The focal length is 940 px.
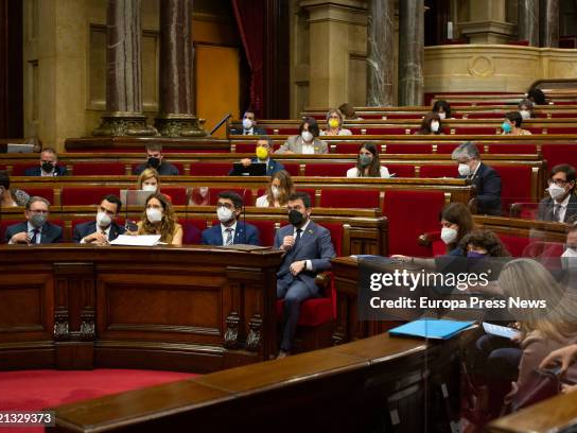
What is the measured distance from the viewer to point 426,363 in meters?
2.59

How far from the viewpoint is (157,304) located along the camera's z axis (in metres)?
5.42

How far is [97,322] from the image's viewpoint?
17.9 ft

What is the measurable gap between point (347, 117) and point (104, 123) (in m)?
3.12

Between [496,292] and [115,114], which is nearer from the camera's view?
[496,292]

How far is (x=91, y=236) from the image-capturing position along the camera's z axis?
5870mm

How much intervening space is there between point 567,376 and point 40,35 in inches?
420

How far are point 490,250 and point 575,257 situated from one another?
1039 millimetres

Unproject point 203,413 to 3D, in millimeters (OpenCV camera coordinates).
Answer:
(-199, 458, 2184)

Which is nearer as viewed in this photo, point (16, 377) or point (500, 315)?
point (500, 315)

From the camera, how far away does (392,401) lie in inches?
104

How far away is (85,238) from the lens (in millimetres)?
5902

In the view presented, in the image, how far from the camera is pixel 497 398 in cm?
232

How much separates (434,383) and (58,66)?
983 cm

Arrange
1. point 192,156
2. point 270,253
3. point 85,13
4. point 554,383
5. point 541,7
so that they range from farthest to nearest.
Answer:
1. point 541,7
2. point 85,13
3. point 192,156
4. point 270,253
5. point 554,383

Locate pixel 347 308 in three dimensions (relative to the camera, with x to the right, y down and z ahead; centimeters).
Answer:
(31, 48, 492)

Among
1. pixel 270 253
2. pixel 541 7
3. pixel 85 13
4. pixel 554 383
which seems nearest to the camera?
pixel 554 383

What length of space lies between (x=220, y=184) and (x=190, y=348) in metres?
2.45

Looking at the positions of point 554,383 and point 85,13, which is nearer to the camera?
point 554,383

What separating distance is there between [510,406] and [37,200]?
14.3 feet

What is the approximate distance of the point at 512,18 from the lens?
2032 centimetres

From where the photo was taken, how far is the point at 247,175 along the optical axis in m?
7.90

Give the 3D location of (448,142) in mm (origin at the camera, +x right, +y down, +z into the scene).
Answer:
(1570, -725, 9202)
